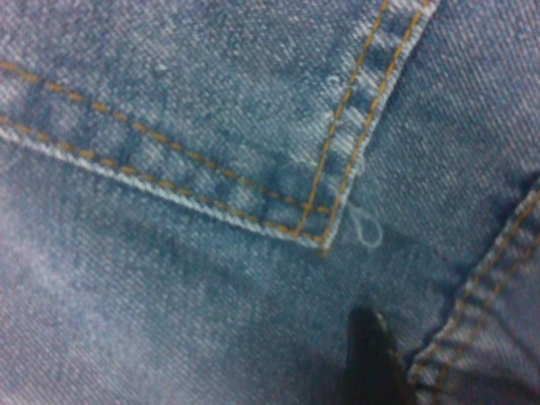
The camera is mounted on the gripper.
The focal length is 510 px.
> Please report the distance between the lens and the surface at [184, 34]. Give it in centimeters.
11.9
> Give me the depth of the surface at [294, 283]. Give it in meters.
0.129
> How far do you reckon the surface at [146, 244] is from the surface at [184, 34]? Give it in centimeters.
5.0
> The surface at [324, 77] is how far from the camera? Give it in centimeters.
12.3
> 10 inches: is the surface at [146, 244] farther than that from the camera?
no
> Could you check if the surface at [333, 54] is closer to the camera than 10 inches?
yes
